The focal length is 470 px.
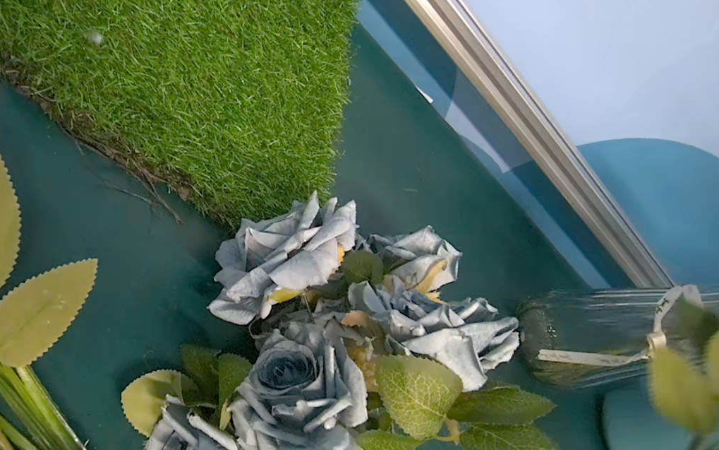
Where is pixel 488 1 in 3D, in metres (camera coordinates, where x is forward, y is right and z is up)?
(0.526, 0.118, 0.207)

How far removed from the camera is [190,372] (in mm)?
259

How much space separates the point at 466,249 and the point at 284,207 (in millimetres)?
261

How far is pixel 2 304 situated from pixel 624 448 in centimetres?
71.0

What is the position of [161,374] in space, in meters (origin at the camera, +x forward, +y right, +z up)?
(0.242, -0.108, -0.078)

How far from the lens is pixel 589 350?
545 mm

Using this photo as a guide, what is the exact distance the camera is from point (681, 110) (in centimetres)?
59.9

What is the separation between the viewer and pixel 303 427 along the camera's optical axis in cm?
25.1

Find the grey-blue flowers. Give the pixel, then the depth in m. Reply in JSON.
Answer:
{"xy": [296, 382], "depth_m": 0.249}

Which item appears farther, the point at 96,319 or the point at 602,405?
the point at 602,405

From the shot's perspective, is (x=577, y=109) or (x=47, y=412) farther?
(x=577, y=109)

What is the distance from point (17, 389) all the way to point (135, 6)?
0.225 meters

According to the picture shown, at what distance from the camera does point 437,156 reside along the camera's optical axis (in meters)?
0.553

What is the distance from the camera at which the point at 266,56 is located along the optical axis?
1.206 feet

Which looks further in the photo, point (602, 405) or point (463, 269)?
point (602, 405)

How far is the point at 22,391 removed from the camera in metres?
0.188

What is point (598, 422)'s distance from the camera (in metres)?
0.683

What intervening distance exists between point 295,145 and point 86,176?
168mm
